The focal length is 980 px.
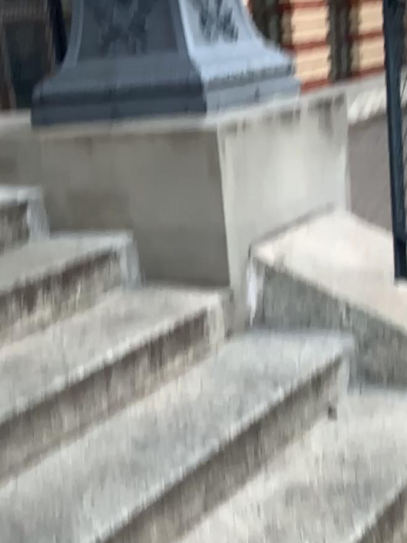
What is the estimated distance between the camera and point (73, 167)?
9.52ft

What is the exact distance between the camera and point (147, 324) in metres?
2.45

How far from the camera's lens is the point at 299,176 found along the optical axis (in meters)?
3.07

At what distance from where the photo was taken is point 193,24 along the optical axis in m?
2.95

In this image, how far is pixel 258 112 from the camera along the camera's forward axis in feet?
9.27

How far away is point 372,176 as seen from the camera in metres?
3.20

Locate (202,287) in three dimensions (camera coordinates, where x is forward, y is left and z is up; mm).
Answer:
(2743, 3, -44)

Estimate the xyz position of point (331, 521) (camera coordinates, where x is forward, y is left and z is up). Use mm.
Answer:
(1970, -259, -506)

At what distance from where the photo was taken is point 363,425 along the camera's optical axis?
2.43 metres

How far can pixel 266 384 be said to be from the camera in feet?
7.76

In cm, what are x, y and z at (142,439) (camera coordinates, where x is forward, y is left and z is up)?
(209, 13, -36)

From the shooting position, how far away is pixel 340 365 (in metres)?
2.53
